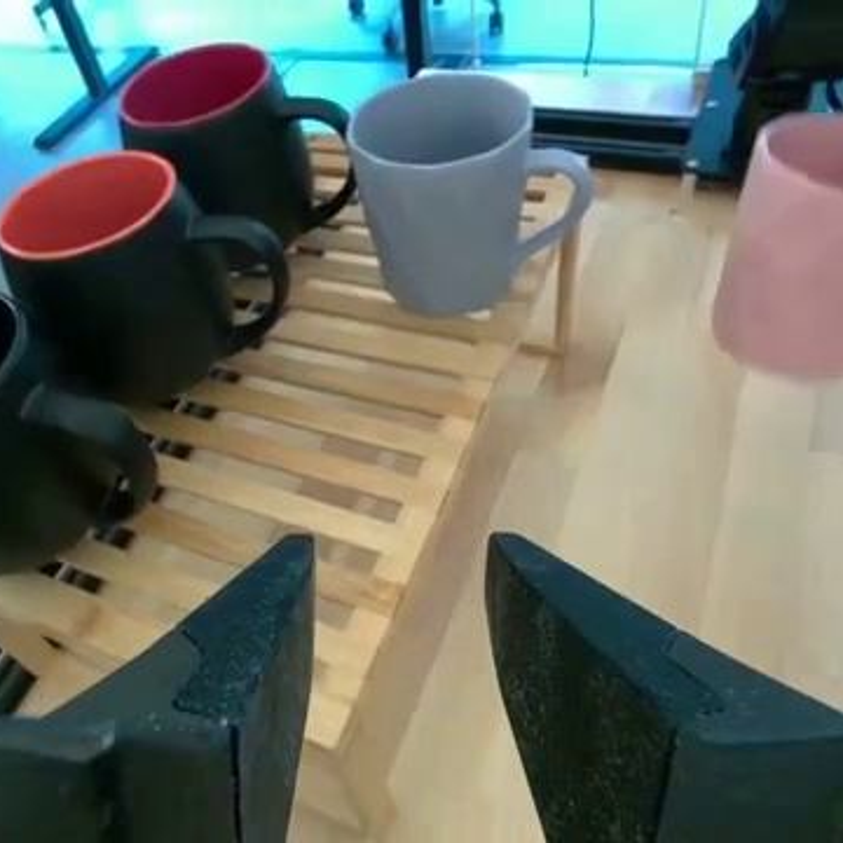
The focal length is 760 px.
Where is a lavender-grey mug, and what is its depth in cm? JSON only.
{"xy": [443, 190], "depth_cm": 34.5}
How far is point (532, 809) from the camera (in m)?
0.405
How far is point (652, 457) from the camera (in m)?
0.533
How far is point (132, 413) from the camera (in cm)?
40.6
